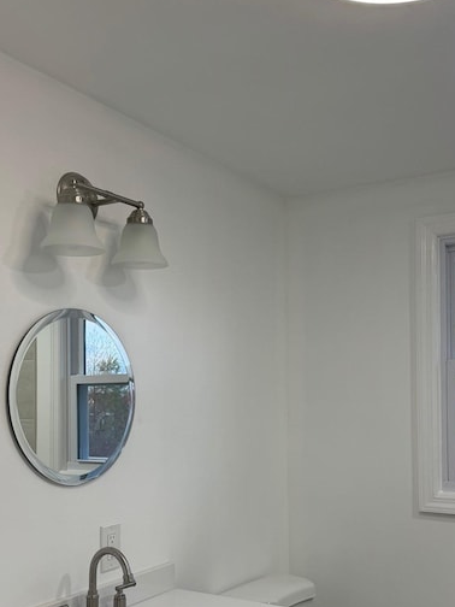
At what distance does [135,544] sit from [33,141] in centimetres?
121

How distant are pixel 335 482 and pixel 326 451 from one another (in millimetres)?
134

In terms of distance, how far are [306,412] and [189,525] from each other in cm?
85

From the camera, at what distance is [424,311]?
9.30 feet

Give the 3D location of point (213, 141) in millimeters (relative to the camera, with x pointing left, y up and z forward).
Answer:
(48, 548, 2551)

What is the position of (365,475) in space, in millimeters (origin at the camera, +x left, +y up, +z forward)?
(-562, -699, 2888)

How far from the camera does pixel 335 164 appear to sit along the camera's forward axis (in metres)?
2.79

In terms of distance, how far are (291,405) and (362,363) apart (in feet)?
1.22

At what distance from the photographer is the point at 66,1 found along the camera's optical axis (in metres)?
1.70

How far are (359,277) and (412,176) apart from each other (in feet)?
1.44

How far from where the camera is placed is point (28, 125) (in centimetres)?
199

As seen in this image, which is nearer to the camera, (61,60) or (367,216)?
(61,60)

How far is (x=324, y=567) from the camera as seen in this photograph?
9.56 ft

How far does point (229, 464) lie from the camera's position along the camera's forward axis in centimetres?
268

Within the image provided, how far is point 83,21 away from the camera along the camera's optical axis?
1.79 m

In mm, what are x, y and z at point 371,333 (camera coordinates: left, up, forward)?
(-584, -123, 2943)

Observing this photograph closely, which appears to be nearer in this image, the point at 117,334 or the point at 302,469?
the point at 117,334

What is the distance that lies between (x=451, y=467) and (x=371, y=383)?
46 cm

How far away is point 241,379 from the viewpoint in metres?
2.81

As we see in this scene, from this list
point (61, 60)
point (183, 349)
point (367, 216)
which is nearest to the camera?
point (61, 60)

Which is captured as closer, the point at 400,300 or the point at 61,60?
the point at 61,60

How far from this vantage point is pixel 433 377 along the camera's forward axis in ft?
9.16

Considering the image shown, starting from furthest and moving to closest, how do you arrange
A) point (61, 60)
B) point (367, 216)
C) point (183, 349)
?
point (367, 216) > point (183, 349) > point (61, 60)
